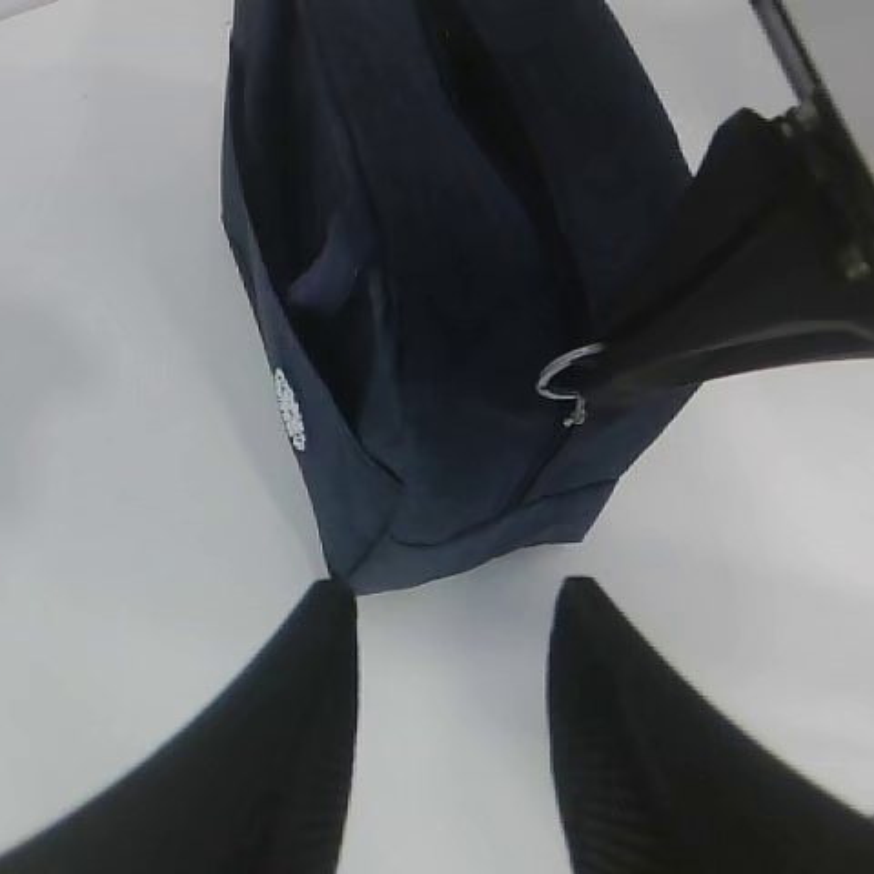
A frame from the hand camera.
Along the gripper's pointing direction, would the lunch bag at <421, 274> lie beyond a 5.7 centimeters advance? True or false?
true
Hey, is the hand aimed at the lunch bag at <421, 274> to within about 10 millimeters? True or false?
false
